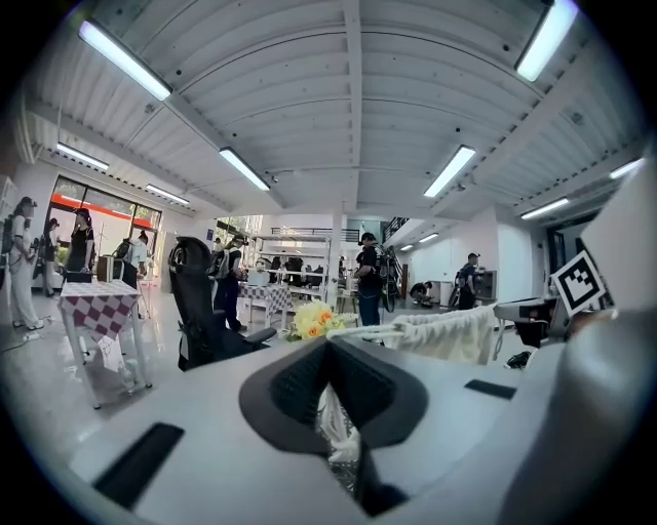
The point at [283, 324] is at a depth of 2.51 meters.
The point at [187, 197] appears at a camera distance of 3.15 meters.
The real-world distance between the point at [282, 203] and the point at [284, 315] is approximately 2.83 meters.
